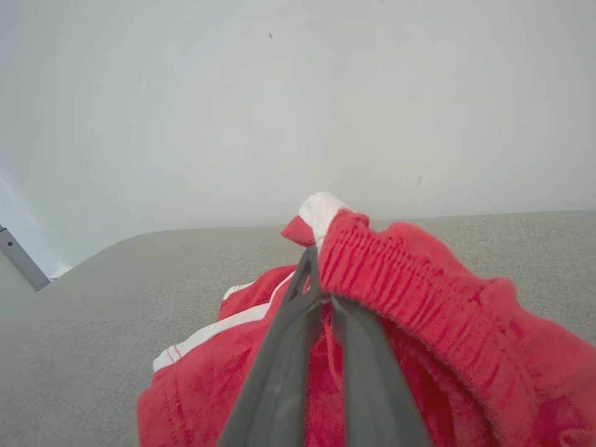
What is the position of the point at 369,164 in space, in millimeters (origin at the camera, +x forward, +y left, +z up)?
(501, -119, 97)

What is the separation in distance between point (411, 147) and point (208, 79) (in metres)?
0.363

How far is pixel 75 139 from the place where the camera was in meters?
0.775

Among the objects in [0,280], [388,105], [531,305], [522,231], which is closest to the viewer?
[531,305]

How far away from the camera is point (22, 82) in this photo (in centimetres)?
69.3

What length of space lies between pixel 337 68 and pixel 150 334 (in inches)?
16.48

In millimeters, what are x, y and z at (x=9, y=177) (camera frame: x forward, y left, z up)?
(967, 831, 132)

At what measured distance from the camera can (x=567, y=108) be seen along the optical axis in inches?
13.84

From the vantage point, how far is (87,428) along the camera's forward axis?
7.92 inches

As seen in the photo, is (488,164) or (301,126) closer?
(488,164)

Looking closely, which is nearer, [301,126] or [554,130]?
[554,130]

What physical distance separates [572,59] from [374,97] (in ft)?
0.818

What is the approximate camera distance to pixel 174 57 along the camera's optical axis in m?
0.572

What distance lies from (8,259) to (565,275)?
1243 millimetres

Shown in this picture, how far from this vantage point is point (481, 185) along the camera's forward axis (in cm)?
43.7

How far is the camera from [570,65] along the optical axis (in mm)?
334

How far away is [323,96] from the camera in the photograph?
488mm
